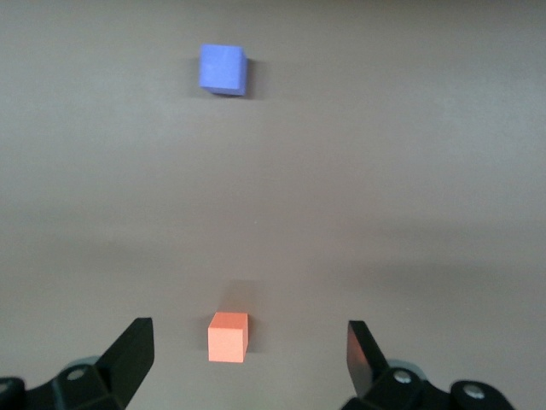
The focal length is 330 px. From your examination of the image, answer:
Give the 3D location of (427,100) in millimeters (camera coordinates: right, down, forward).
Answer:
(245, -170, 527)

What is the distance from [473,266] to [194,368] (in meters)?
0.548

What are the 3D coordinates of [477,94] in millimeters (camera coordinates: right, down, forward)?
(322, -178, 521)

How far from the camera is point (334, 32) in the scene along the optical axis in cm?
52.0

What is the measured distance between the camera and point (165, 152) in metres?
0.569

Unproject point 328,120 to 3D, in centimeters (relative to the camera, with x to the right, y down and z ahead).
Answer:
(8.8, -14.2, 54.2)

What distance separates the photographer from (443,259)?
56.8cm

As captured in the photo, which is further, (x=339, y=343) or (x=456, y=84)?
(x=339, y=343)

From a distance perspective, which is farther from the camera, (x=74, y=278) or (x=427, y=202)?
(x=74, y=278)

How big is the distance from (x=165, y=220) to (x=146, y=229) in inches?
1.61

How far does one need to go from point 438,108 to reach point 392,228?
0.686 feet

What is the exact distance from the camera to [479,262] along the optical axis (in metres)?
0.566

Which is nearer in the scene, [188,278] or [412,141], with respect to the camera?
[412,141]

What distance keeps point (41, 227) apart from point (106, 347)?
0.260 m

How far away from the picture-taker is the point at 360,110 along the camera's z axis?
537mm

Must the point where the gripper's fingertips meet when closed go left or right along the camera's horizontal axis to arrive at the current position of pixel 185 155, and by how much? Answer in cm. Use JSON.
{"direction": "left", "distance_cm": 14.3}

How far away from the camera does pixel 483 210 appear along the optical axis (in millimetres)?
551

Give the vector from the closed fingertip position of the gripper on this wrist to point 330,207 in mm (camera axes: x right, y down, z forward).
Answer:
(105, -58, 402)

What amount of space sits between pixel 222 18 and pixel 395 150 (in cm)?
35.3

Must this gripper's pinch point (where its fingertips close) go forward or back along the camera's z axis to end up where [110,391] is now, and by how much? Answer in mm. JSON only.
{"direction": "back", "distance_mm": 50}

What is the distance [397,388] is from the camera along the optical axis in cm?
9.9

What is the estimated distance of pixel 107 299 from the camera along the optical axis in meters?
0.622

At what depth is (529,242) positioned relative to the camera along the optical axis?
55.4 cm

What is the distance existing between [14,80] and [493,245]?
870 millimetres

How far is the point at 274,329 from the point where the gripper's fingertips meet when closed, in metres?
0.478
